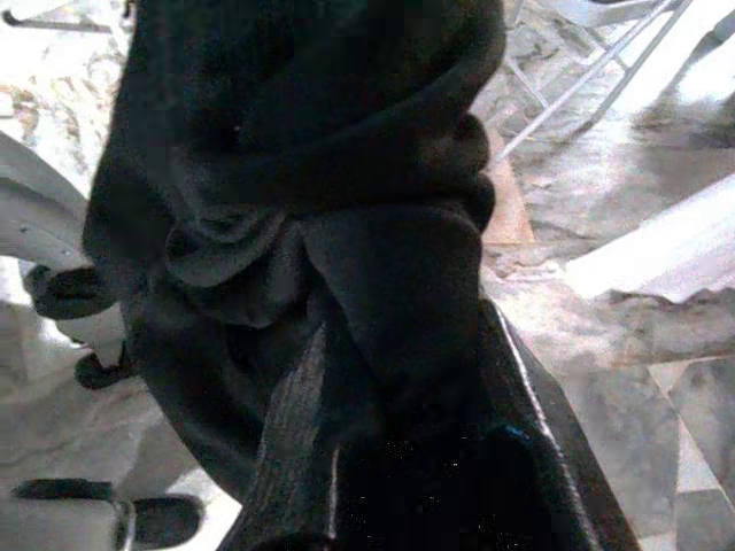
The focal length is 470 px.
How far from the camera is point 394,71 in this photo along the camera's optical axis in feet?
0.205

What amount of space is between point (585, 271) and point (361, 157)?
2.717 feet

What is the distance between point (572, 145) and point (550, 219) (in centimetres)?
22.7

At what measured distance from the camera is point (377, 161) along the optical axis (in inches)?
2.55

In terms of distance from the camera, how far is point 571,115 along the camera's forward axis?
1.124m

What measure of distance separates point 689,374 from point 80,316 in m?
1.048

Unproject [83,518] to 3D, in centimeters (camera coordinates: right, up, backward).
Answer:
(-22.7, -19.4, -35.7)

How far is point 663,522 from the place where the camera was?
79.6cm

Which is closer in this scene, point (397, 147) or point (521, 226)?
point (397, 147)

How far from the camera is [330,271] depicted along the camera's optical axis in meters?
0.070

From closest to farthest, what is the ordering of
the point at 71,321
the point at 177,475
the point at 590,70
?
1. the point at 71,321
2. the point at 177,475
3. the point at 590,70

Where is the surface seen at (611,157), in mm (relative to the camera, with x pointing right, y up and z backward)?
(570, 270, -1090)

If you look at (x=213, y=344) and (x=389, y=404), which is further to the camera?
(x=213, y=344)

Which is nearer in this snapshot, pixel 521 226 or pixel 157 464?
pixel 157 464

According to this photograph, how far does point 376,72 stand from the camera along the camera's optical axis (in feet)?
0.205

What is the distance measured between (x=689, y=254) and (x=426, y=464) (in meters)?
0.845

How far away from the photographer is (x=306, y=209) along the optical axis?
0.070m

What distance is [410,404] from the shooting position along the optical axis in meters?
0.065

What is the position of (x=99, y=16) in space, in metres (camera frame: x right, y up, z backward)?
(-0.595, 0.554, -0.987)

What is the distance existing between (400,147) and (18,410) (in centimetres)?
86.3

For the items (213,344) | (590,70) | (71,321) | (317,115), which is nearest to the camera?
(317,115)

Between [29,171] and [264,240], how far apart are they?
398 millimetres

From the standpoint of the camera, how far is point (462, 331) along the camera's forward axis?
0.219ft
